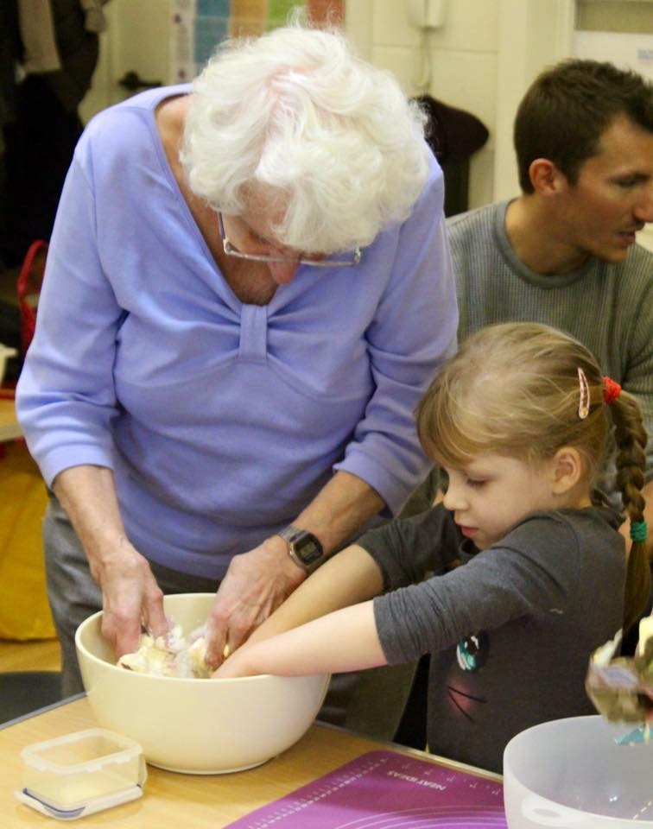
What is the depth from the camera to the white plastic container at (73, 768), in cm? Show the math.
Edge pixels: (16, 794), (145, 760)
Actual span parallel to the image plane ≈ 11.7 cm
Apparent span = √((145 - 16)² + (794 - 760)²) = 133 px
Focal length ≈ 2390 px
Distance = focal length · actual span / apparent span = 2390 · 11.7 / 133 = 210.2 cm
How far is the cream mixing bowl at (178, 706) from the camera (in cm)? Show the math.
Edge pixels: (82, 680), (328, 680)
Actual span parallel to the image plane ≈ 21.8 cm
Apparent span = 328 - 82 = 246 px
Distance = focal length · actual span / apparent span = 2390 · 21.8 / 246 = 211.8 cm
